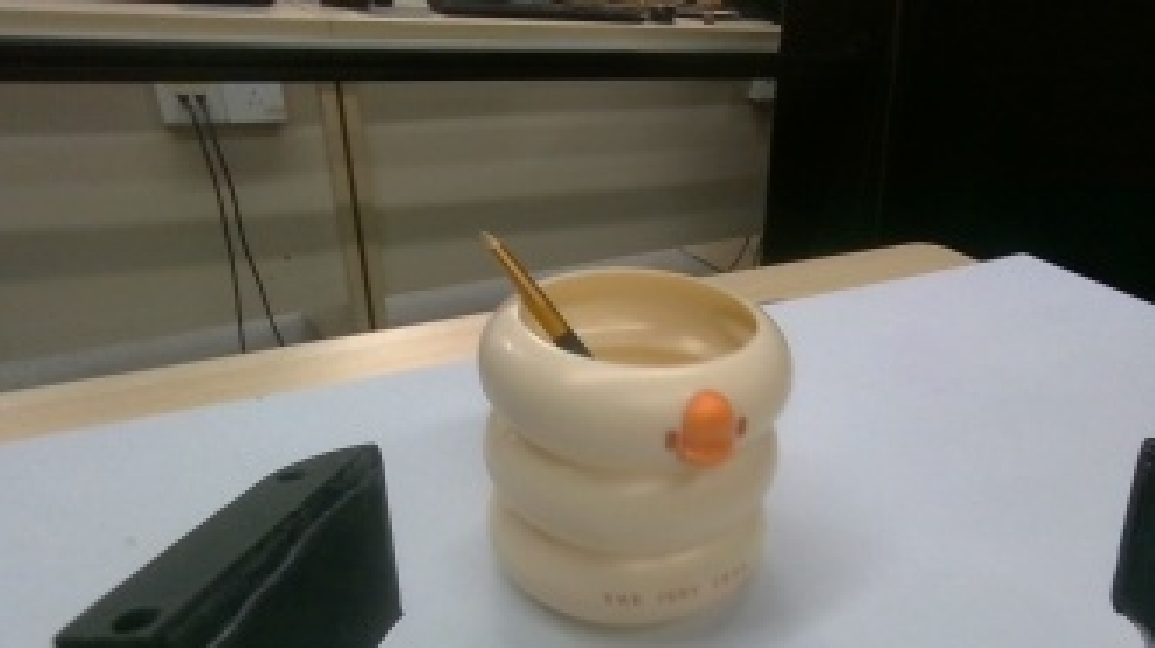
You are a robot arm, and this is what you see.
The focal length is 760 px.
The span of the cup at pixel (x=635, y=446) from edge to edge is 10 cm.
